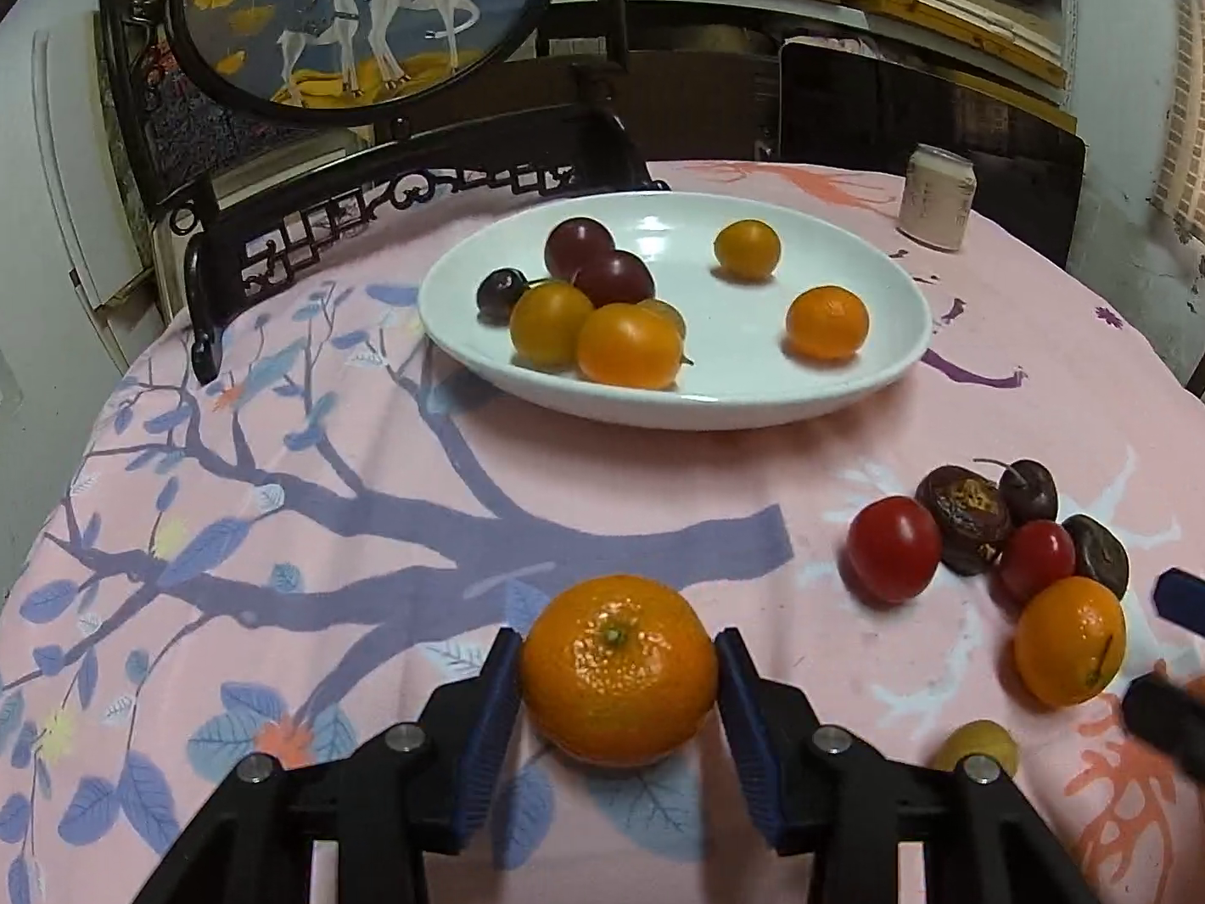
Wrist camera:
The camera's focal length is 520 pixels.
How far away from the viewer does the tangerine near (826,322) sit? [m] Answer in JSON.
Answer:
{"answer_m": 0.200}
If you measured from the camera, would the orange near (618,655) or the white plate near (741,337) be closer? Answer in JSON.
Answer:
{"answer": "orange"}
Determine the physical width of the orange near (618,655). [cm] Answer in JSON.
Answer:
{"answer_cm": 4.2}
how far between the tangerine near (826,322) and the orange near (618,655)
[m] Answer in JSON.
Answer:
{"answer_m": 0.171}
